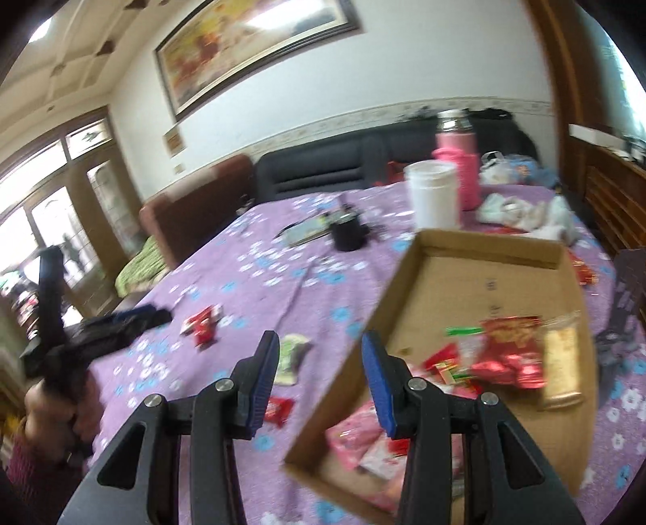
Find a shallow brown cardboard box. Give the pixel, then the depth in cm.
489,279, 24 centimetres
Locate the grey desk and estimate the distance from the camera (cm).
The camera can't see the grey desk from here.
